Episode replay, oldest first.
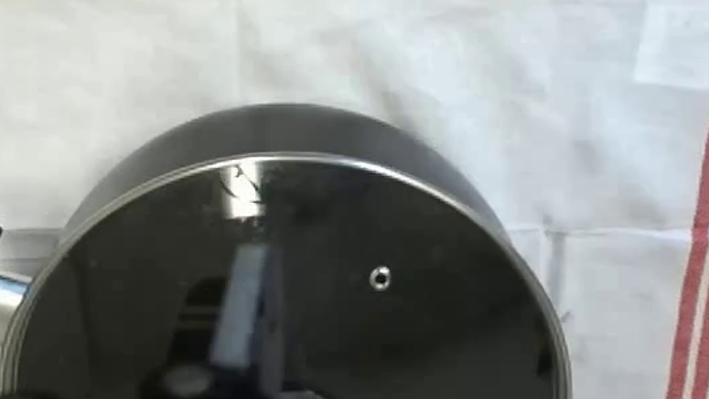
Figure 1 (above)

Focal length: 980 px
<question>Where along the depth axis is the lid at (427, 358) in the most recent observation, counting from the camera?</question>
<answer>41.2 centimetres</answer>
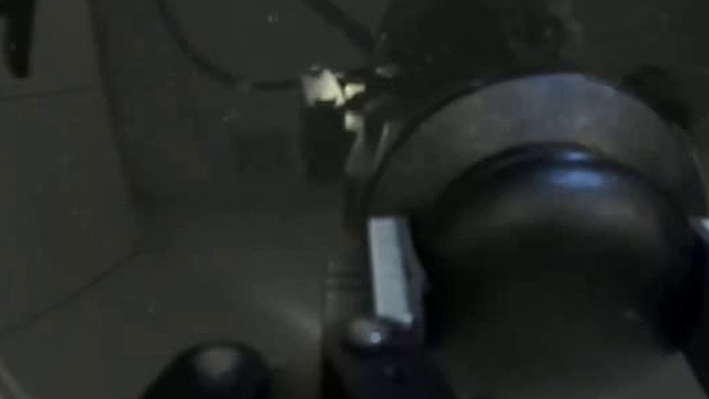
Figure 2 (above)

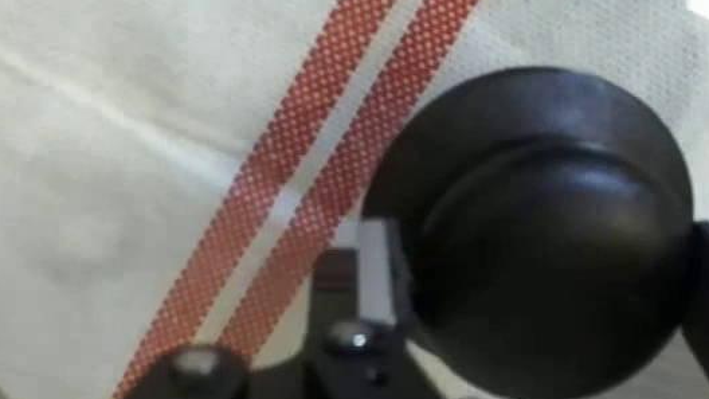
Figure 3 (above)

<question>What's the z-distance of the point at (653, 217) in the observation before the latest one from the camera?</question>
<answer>14.7 centimetres</answer>
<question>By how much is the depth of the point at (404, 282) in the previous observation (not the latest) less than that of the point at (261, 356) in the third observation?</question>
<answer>8.9 centimetres</answer>
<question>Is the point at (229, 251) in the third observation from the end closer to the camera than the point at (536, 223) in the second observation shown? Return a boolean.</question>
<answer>False</answer>
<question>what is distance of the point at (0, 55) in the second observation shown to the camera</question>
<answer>19.4 centimetres</answer>
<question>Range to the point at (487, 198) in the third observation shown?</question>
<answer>15.4 centimetres</answer>
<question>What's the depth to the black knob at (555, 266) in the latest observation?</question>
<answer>15.3 centimetres</answer>
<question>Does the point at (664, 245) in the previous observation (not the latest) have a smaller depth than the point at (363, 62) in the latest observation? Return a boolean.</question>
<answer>True</answer>
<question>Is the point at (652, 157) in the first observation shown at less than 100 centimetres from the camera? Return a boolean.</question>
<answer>True</answer>
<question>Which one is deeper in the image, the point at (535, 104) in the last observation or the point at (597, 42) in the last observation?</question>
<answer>The point at (597, 42) in the last observation</answer>
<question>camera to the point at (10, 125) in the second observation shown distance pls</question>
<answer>19.9 centimetres</answer>
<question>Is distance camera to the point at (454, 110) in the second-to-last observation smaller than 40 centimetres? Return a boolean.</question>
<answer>True</answer>
